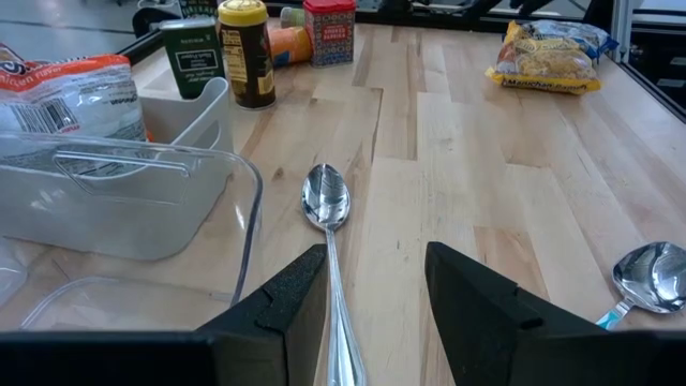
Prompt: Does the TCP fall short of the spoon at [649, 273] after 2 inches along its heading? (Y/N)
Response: Y

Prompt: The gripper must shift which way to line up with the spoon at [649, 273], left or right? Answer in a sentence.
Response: To center on the spoon at [649, 273], the arm must translate right.

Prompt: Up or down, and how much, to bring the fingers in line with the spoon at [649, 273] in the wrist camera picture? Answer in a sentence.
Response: In the end effector frame, the vertical misalignment between the approach axis and the spoon at [649, 273] is 2.8 inches down.

